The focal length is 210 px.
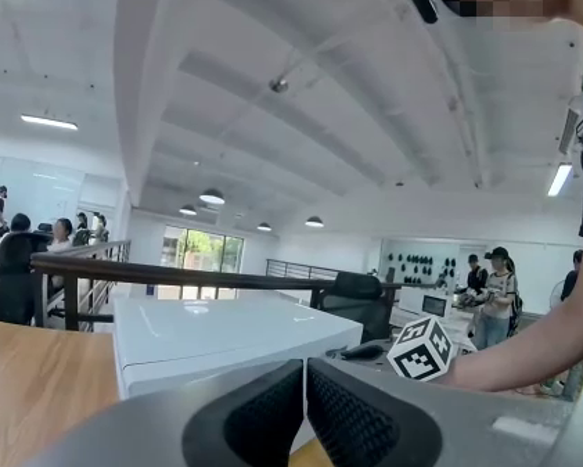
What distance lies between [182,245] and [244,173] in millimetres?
2642

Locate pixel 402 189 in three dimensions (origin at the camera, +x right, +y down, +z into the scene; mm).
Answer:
(2724, -1144, 4755)

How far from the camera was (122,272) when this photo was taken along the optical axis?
78.7 cm

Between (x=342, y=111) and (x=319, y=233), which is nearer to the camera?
(x=342, y=111)

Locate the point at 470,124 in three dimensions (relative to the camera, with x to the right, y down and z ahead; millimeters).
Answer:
(2485, -1630, 2226)

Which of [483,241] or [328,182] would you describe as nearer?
[483,241]

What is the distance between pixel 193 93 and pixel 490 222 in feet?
20.570

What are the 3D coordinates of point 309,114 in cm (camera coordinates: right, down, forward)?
(27.6, -200.0, 327.4)

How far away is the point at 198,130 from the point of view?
12.719ft

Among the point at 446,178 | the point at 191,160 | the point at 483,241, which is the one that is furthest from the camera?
the point at 191,160

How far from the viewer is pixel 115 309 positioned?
29.7 cm

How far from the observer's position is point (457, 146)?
9.727 ft

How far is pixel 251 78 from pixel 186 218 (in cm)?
421.3

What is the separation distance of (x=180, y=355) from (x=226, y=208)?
596.2 cm

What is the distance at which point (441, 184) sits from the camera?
4.258 meters

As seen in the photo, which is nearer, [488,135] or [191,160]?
[488,135]

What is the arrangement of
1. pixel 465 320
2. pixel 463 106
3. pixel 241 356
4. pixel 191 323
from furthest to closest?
pixel 463 106, pixel 465 320, pixel 191 323, pixel 241 356

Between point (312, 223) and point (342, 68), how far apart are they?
12.051 ft

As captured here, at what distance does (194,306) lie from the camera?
0.426 meters

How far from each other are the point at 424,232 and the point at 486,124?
2622 mm

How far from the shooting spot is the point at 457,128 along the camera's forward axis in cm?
240.2

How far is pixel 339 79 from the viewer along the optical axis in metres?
2.287

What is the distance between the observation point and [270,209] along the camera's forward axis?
238.93 inches
